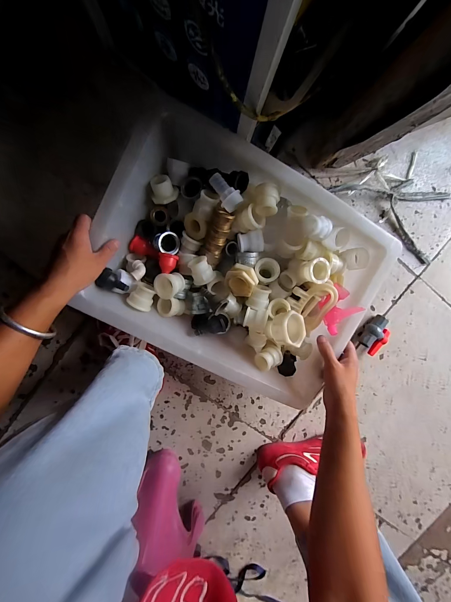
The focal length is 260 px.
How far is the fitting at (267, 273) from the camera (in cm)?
47.2
